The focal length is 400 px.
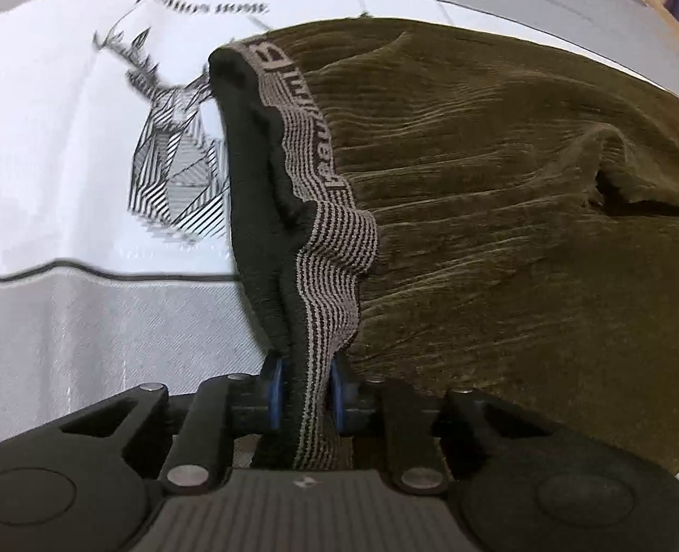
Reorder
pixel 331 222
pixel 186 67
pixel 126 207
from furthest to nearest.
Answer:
pixel 186 67
pixel 126 207
pixel 331 222

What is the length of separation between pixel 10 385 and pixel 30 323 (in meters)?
0.037

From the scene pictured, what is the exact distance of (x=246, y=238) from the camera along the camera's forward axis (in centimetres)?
18.0

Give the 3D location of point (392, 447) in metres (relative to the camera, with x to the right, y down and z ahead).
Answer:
(0.011, 0.033, 0.072)

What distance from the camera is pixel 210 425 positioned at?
7.8 centimetres

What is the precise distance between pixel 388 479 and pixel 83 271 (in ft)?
0.631

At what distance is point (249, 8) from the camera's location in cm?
28.7

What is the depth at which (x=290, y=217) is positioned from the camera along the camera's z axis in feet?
0.554

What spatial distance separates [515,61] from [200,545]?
0.368 m

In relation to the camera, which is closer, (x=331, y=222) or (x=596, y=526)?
(x=596, y=526)

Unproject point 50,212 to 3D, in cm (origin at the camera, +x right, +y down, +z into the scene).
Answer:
(-17.1, -3.7, 19.0)

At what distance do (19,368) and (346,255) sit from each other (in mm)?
181

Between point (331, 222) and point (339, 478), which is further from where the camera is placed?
point (331, 222)

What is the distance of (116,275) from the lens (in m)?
0.186

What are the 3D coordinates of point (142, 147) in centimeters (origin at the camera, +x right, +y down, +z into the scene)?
(-12.2, -8.0, 21.7)

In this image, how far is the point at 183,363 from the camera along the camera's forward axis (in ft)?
0.585

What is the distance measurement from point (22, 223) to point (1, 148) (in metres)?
0.079

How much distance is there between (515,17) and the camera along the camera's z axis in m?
0.369

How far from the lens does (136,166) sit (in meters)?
0.211

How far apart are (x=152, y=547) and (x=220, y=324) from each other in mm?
152

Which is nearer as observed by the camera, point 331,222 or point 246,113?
point 331,222

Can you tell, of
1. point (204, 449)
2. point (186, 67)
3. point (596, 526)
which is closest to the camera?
point (596, 526)

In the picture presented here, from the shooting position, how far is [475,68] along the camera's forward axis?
0.877ft
